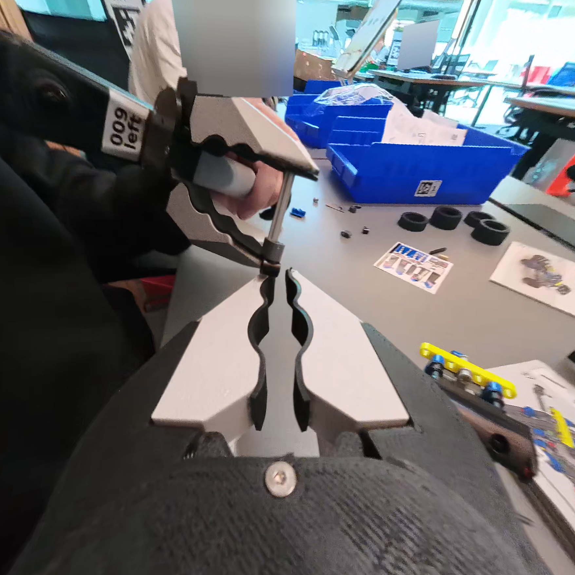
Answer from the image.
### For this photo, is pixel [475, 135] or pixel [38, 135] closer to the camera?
pixel [38, 135]

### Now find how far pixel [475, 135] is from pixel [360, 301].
527 mm

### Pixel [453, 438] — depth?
60 mm

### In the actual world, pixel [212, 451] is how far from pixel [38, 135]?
199 mm

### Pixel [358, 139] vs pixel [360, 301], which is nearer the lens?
pixel [360, 301]

